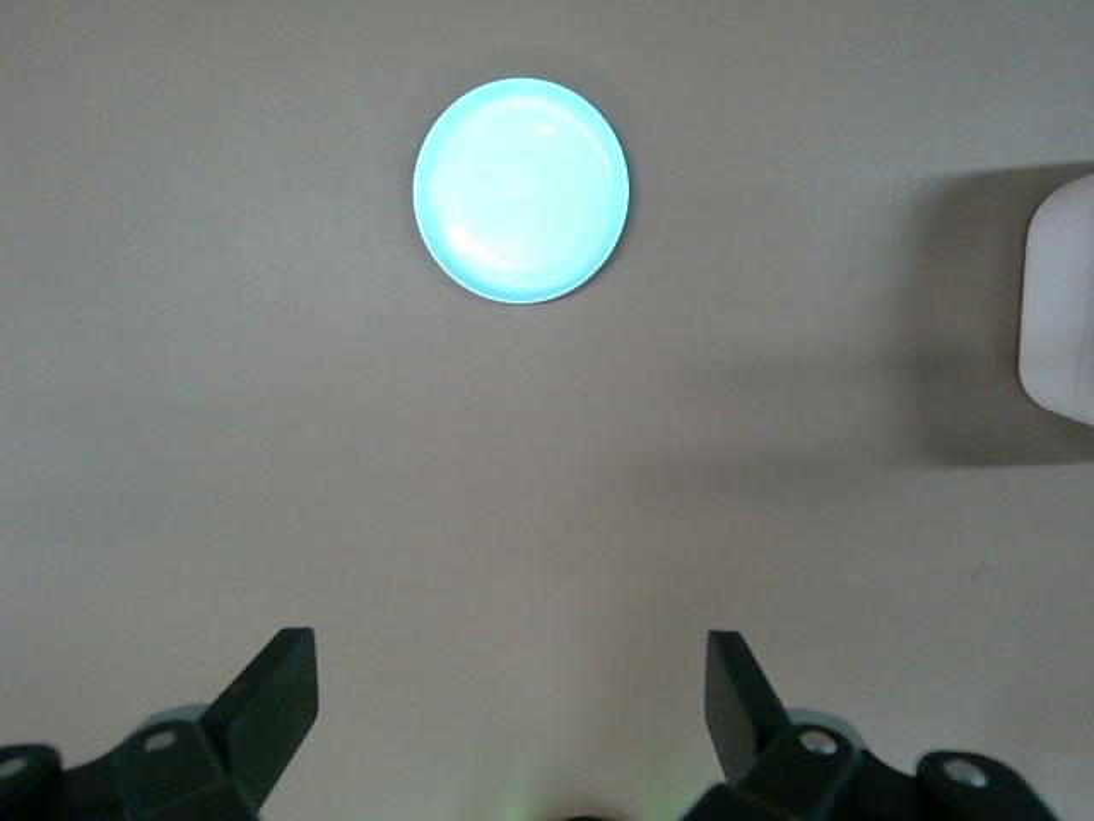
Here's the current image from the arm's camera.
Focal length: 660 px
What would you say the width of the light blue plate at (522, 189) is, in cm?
18.4 centimeters

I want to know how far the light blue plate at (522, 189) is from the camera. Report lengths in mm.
575 millimeters

